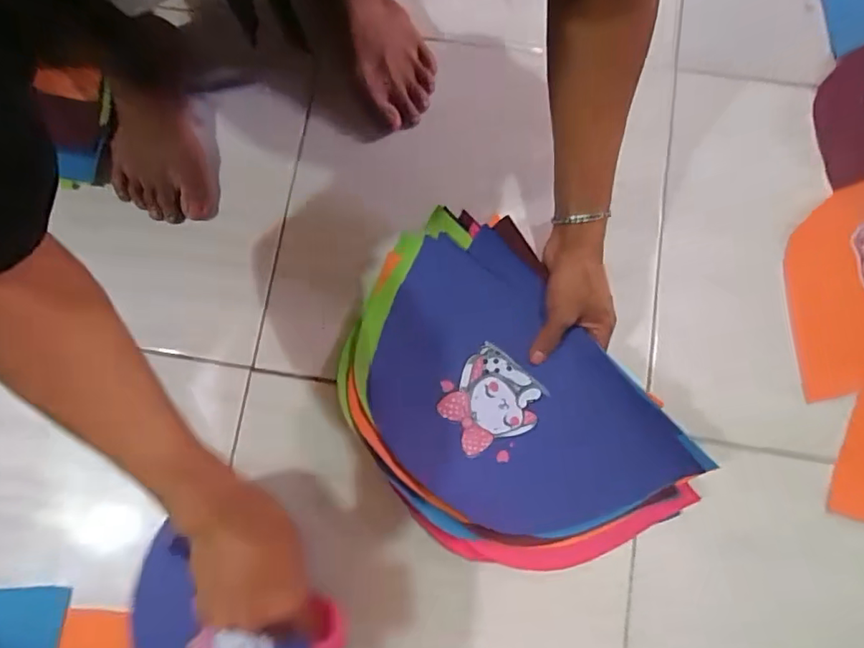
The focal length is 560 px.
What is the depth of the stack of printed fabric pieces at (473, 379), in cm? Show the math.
Edge pixels: (384, 253), (625, 542)
Actual size ≈ 34.3 cm
Size in the image = √((625 - 384)² + (542 - 253)²) = 376 px
Distance = focal length · actual size / size in the image = 560 · 34.3 / 376 = 51.1 cm
